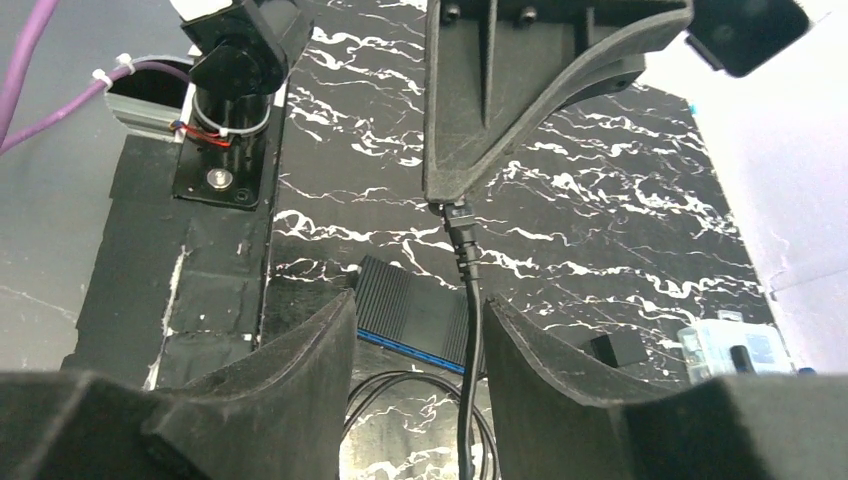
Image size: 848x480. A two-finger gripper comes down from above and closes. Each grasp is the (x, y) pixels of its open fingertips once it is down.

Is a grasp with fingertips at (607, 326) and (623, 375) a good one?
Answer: Yes

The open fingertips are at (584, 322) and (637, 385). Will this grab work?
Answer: Yes

